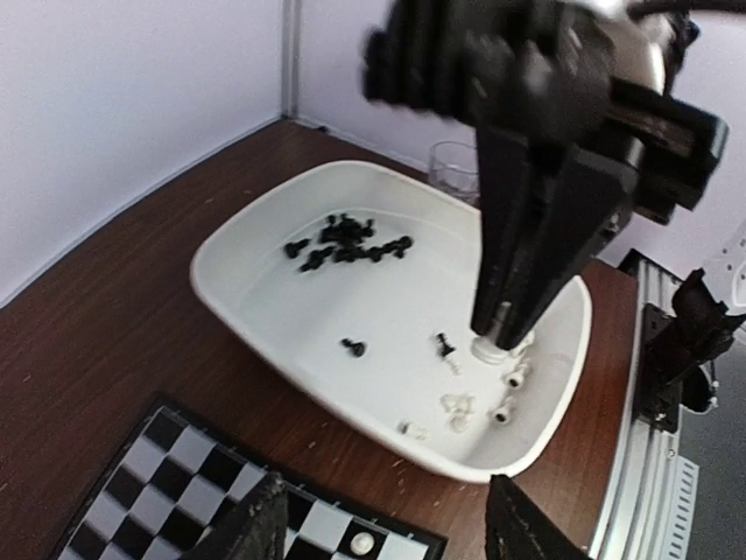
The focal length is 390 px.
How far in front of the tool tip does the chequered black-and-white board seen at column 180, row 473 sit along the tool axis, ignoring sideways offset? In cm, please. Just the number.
12.0
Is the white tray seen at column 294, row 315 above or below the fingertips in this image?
Above.
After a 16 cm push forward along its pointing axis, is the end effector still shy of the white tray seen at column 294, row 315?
Yes.
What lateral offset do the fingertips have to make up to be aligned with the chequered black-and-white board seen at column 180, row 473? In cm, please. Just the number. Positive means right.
-16.9
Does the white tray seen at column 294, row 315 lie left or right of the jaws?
left
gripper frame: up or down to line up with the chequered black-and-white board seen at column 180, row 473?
down
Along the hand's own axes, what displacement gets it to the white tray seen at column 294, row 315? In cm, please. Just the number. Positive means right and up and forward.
-9.7, -10.2, 29.3
